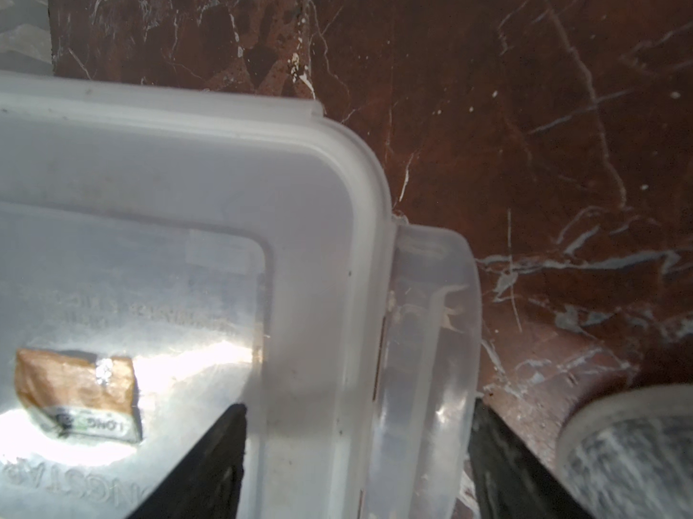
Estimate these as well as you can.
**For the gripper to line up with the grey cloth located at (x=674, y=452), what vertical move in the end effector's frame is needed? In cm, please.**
down by 0.1 cm

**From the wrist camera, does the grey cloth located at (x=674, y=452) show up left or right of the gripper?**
right

